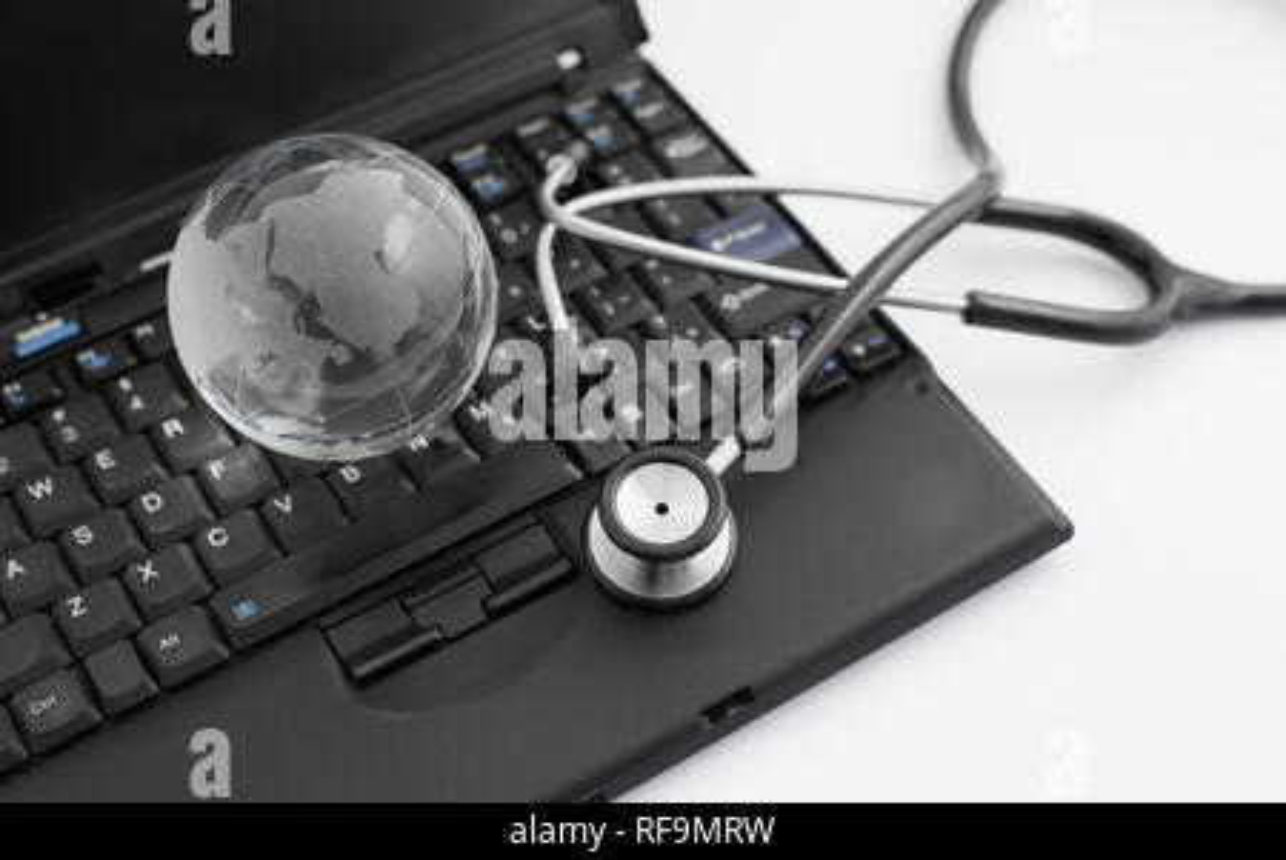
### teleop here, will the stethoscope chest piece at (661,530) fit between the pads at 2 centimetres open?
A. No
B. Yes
A. No

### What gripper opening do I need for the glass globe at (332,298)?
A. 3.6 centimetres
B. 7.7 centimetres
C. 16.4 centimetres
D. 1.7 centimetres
B. 7.7 centimetres

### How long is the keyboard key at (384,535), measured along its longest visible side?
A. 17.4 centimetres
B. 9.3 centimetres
B. 9.3 centimetres

